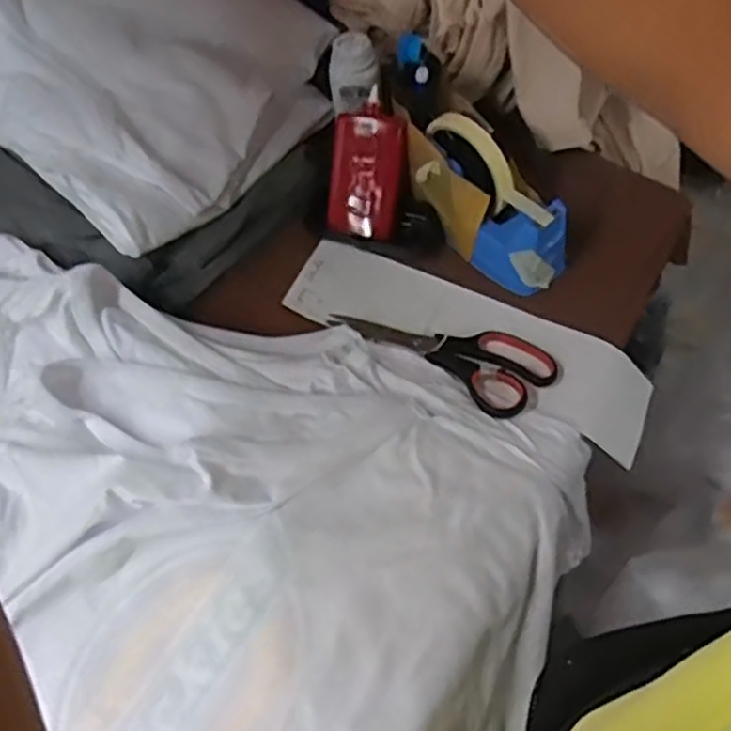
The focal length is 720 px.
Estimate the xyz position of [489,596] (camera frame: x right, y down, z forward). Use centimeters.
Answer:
(8.3, 15.5, 48.7)

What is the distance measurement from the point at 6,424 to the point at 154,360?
0.109m

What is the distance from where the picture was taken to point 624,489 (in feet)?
2.823

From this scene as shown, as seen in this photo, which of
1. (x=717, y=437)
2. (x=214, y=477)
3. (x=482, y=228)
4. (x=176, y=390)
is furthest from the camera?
(x=717, y=437)

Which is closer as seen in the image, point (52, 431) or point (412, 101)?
point (52, 431)

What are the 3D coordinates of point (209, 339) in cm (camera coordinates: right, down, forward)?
(-12.1, -2.0, 56.5)

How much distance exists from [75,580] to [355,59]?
17.88 inches

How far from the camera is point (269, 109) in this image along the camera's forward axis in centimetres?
59.9

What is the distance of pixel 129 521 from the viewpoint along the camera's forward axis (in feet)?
1.558

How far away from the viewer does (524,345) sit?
586mm

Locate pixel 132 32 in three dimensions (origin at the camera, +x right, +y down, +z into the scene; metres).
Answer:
(-0.202, -0.289, 0.628)

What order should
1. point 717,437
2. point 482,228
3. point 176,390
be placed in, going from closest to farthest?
point 176,390
point 482,228
point 717,437

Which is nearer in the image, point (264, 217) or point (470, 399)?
point (470, 399)

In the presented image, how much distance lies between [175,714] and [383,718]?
131 millimetres

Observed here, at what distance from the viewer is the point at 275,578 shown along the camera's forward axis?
481mm

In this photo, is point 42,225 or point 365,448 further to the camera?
point 42,225

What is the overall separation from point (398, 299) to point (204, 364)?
17.1 centimetres

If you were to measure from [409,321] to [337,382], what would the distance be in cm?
9.9

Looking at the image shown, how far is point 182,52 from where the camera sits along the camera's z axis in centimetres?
62.2

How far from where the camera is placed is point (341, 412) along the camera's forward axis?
525 millimetres

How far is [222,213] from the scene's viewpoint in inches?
24.47

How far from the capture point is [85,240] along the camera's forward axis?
0.586 meters

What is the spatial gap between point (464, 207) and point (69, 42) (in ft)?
1.228
